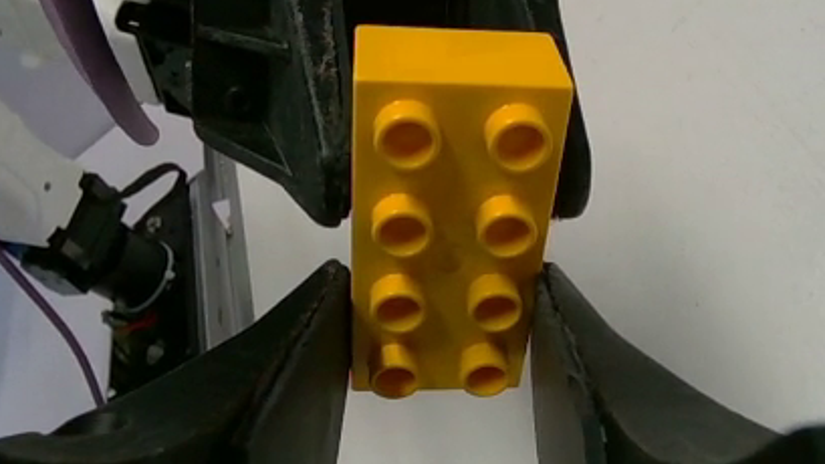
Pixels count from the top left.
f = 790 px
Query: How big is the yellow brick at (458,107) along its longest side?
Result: I'd say 6.2 cm.
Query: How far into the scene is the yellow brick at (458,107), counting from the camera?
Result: 11.2 cm from the camera.
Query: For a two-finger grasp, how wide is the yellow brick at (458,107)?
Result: About 3.0 cm across.
